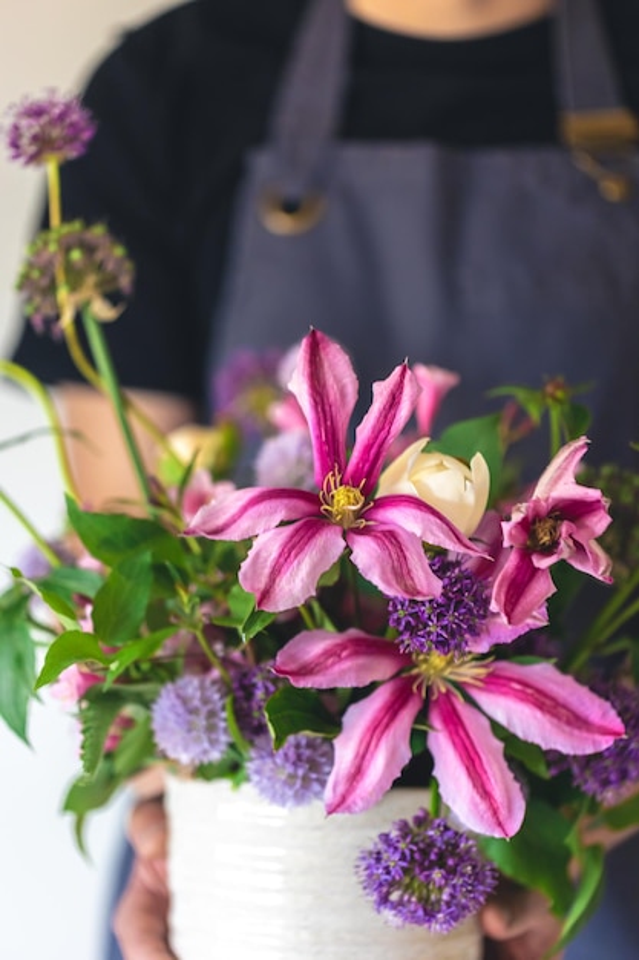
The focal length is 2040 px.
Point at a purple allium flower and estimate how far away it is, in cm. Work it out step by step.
Pixel: (425, 874)
Opposite edges: (357, 862), (494, 887)
Span in pixels = sqrt((494 - 357)^2 + (887 - 862)^2) = 139 px
Physical span ≈ 5.1 cm
Distance = focal length * physical span / span in pixels = 2040 * 5.1 / 139 = 74.8 cm
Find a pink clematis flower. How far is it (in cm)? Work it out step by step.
Pixel: (449, 723)
Opposite edges: (278, 673), (606, 747)
Span in pixels = sqrt((606 - 278)^2 + (747 - 673)^2) = 336 px
Physical span ≈ 12.3 cm
Distance = focal length * physical span / span in pixels = 2040 * 12.3 / 336 = 74.7 cm
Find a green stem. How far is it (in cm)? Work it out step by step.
Pixel: (115, 397)
Opposite edges: (85, 307), (149, 500)
Span in pixels = sqrt((149 - 85)^2 + (500 - 307)^2) = 203 px
Physical span ≈ 8.6 cm
Distance = focal length * physical span / span in pixels = 2040 * 8.6 / 203 = 86.4 cm
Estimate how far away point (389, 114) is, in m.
1.336
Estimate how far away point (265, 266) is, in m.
1.299
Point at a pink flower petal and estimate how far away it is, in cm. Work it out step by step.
Pixel: (547, 707)
Opposite edges: (469, 687), (621, 735)
Span in pixels = sqrt((621 - 469)^2 + (735 - 687)^2) = 159 px
Physical span ≈ 5.8 cm
Distance = focal length * physical span / span in pixels = 2040 * 5.8 / 159 = 74.4 cm
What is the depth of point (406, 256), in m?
1.281
